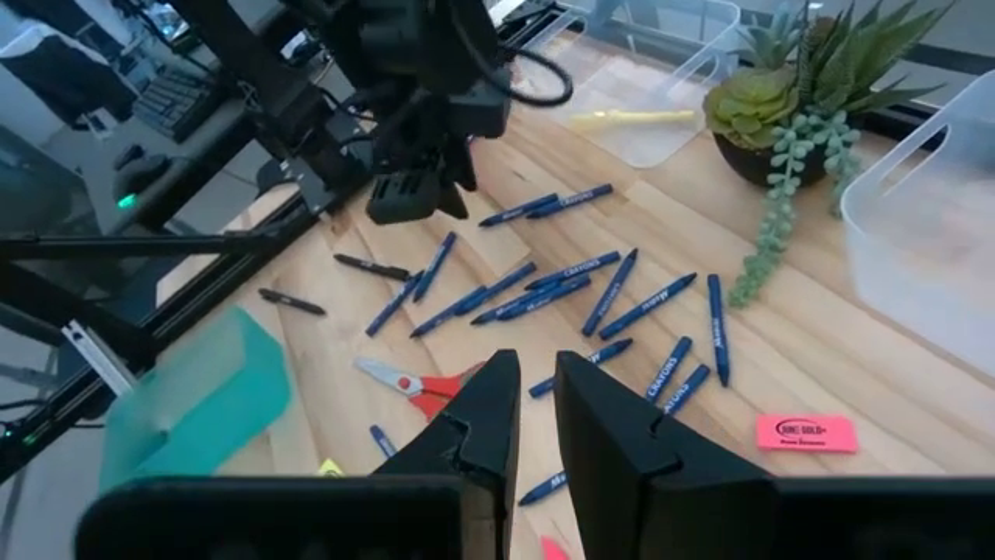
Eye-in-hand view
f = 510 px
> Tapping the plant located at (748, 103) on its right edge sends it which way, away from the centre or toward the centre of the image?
toward the centre
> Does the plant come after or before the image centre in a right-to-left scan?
before
